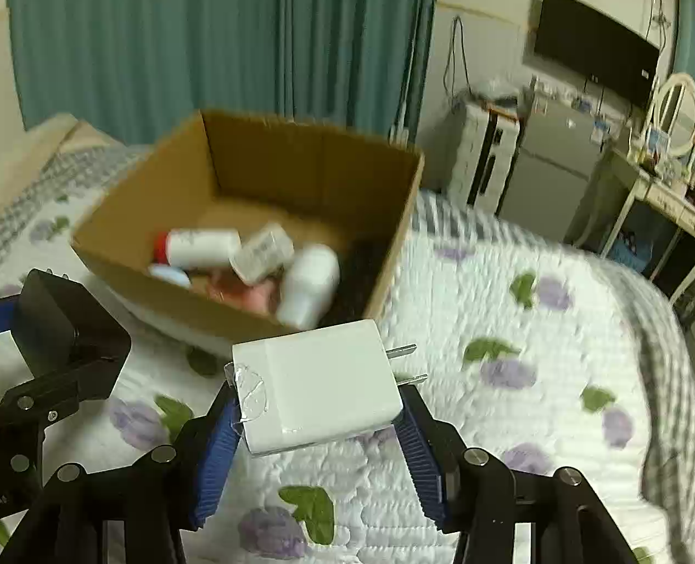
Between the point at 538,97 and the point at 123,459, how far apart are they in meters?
1.62

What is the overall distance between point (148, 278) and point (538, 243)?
0.39 metres

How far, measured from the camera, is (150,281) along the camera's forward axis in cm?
16.7

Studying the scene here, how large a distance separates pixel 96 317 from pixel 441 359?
23.2cm

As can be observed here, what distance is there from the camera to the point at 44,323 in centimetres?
11.4

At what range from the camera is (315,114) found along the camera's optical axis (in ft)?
6.23

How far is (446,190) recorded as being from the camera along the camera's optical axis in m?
1.53

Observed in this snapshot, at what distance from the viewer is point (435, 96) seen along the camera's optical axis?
159.9 cm

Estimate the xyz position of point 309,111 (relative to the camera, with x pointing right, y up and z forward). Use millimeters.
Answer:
(-213, 1054, 1896)

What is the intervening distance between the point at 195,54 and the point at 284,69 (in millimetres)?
721

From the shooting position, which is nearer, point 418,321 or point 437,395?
point 437,395

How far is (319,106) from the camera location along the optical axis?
1857mm

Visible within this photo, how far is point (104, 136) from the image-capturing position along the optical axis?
58.2 cm

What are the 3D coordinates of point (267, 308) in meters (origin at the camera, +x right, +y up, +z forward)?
(-0.064, -0.021, 0.268)

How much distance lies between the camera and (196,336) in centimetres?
20.3

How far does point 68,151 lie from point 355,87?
1.62 meters

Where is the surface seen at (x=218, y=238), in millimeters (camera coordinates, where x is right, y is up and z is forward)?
(-111, 39, 278)

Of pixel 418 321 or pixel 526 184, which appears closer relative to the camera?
pixel 418 321

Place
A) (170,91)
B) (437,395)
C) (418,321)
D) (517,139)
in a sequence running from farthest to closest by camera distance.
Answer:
(517,139) → (170,91) → (418,321) → (437,395)

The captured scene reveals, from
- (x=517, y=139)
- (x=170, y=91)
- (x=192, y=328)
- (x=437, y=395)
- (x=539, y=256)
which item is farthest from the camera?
(x=517, y=139)

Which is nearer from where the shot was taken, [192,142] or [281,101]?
[192,142]

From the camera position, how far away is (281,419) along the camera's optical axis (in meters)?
0.09

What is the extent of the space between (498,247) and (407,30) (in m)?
1.74
